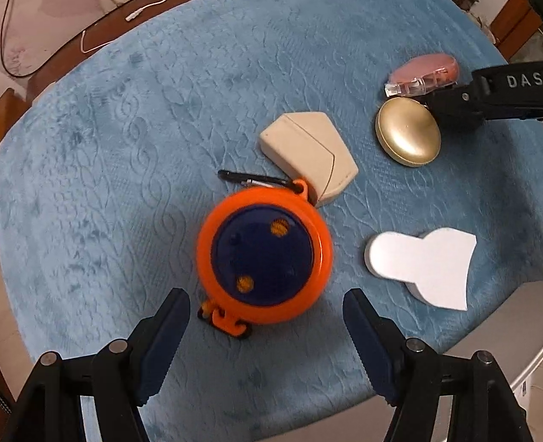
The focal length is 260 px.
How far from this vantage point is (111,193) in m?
0.174

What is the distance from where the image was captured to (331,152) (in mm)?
149

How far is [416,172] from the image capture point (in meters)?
0.169

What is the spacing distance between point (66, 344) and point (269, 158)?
23.4 centimetres

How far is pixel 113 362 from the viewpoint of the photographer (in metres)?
0.061

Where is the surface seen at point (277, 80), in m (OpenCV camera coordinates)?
(0.005, -0.107, 0.180)

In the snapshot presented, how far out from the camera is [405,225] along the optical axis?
164 millimetres

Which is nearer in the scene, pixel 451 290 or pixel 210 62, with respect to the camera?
pixel 451 290

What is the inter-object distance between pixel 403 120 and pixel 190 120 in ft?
0.508

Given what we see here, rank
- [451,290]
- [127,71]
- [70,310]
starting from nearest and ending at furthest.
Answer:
1. [451,290]
2. [70,310]
3. [127,71]

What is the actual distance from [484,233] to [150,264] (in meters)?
0.257

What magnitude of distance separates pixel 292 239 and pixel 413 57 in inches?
8.16

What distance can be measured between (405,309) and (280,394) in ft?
0.341

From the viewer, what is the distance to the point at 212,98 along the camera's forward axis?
180 millimetres

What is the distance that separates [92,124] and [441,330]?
33.3cm

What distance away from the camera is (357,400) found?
5.88 inches

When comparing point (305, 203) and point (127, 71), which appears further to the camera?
point (127, 71)

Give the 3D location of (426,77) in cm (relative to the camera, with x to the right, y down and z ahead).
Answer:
(11.8, -10.8, 15.1)

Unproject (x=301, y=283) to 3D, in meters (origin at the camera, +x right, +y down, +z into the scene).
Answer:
(0.015, 0.032, 0.131)

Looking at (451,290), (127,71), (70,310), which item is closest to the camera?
(451,290)

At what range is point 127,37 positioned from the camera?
195 mm

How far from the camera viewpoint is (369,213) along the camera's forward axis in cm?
16.6

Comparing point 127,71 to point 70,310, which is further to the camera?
point 127,71
